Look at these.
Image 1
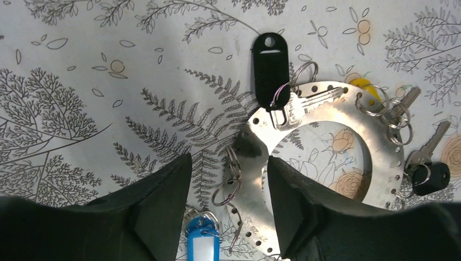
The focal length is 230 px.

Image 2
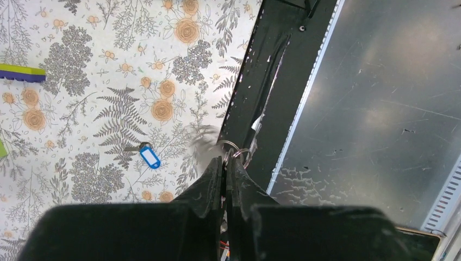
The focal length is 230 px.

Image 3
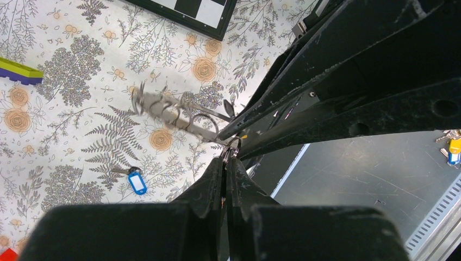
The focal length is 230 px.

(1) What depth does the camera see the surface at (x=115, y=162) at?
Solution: Approximately 42.3 centimeters.
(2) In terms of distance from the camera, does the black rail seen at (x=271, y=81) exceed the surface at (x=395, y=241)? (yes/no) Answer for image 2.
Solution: Yes.
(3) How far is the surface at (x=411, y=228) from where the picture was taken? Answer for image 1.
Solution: About 3.6 centimeters.
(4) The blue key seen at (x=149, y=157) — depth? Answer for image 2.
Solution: Depth: 44.1 centimeters.
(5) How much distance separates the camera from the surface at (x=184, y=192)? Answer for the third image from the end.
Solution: About 13.7 centimeters.
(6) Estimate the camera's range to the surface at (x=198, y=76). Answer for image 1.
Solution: Approximately 14.5 centimeters.
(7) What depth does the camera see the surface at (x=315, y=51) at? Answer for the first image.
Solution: It's 15.7 centimeters away.
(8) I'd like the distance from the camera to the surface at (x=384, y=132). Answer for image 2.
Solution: That's 44.9 centimeters.
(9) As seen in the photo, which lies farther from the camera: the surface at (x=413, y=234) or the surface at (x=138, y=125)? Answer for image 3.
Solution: I'd go with the surface at (x=413, y=234).
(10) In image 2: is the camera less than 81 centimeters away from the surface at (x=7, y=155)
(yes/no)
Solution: Yes.
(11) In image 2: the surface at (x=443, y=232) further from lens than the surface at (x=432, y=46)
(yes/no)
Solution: Yes.
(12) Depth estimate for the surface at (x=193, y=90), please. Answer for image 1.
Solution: It's about 14.6 centimeters away.
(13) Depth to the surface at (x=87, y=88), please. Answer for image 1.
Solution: 13.5 centimeters or so.
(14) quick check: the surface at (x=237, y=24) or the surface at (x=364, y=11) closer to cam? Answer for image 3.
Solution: The surface at (x=364, y=11) is closer.
